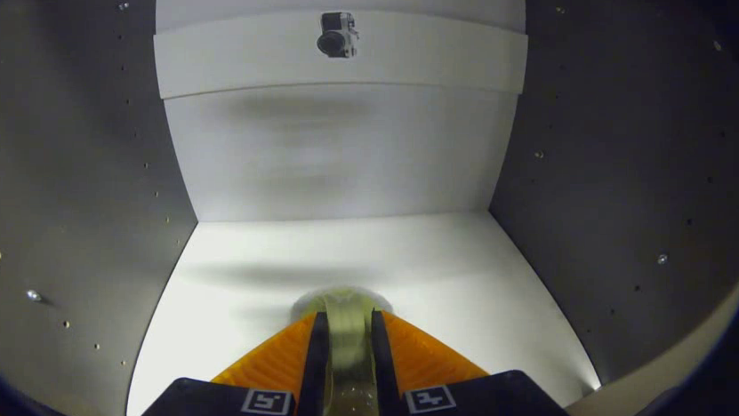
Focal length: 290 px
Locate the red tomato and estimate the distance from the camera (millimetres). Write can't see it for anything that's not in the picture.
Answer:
can't see it
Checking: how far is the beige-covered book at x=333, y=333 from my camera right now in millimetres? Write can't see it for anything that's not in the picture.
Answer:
can't see it
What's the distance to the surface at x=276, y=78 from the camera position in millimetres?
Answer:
The camera is 213mm from the surface at x=276, y=78.
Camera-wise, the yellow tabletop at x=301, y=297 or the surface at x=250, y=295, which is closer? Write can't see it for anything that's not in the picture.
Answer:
can't see it
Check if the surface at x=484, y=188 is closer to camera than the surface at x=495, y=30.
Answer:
no
